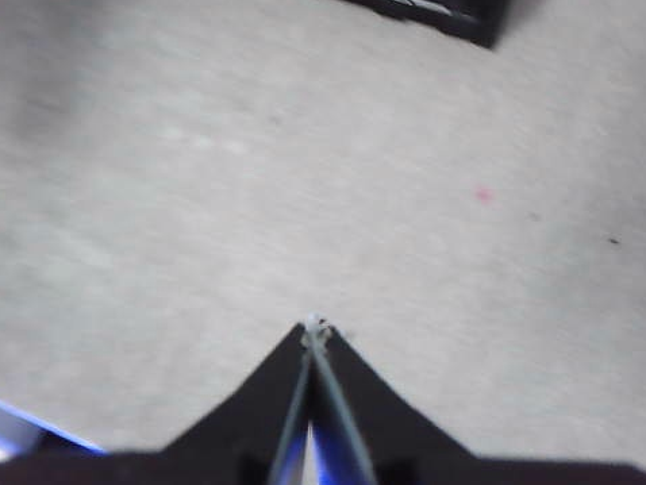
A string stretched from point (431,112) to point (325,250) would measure 13cm.
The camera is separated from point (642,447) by 38cm.
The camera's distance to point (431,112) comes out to 43cm.
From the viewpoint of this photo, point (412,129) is 43cm away.
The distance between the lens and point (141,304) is 43cm.
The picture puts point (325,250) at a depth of 42cm.
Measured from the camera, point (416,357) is 40cm away.
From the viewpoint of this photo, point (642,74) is 43cm away.
